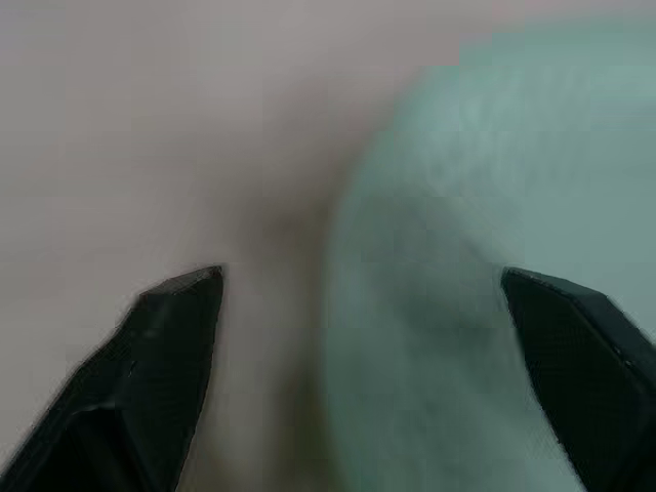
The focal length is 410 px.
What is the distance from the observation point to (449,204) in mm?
119

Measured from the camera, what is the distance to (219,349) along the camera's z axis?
9.6cm

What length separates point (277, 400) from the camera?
0.308 ft

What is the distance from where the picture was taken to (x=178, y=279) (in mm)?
88

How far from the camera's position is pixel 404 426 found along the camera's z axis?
0.300 ft

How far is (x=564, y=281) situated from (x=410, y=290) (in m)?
0.036

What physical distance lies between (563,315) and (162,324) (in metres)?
0.074

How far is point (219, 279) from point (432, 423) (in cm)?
5.9

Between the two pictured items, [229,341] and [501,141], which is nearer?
[229,341]

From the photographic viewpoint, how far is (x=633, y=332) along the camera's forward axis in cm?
6.7

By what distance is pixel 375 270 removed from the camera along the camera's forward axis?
0.352 ft

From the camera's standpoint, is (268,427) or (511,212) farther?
(511,212)

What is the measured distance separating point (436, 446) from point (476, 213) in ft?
0.213

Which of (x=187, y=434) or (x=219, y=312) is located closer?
(x=187, y=434)

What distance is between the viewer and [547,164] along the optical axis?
131mm

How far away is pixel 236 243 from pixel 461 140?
0.250 ft

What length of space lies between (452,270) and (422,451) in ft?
0.152

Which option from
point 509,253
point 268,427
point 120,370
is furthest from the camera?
point 509,253

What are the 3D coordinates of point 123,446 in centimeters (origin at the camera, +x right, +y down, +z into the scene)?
(-3.1, 3.0, 6.0)

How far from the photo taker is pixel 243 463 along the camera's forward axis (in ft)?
0.288

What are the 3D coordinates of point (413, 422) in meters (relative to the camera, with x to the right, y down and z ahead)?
(0.019, 0.040, 0.092)

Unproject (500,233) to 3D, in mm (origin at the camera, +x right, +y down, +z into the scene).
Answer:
(50, -4, 118)

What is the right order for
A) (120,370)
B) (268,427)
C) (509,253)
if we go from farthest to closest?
(509,253) → (268,427) → (120,370)
